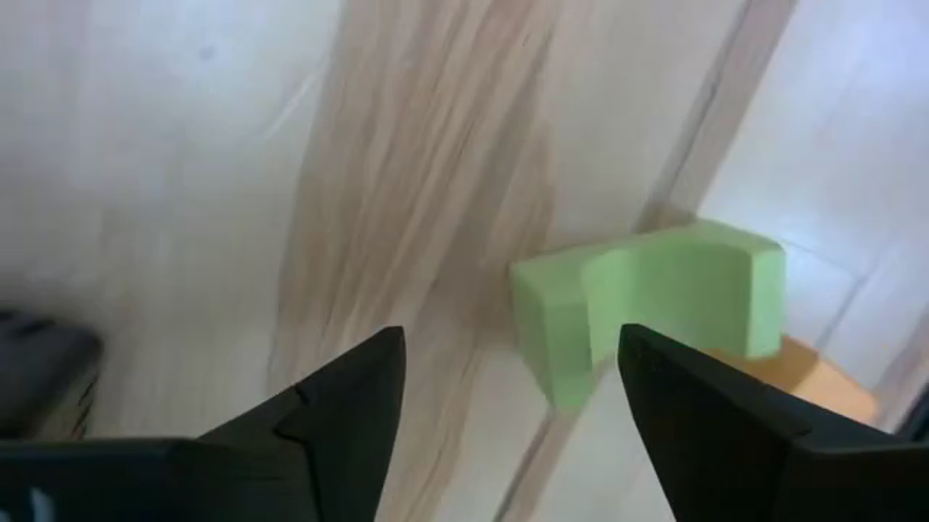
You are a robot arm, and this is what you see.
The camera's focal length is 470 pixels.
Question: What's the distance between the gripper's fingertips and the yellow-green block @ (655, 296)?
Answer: 4.5cm

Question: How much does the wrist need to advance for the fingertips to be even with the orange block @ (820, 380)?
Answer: 0.8cm

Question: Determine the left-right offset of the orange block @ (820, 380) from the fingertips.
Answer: 8.2cm to the right

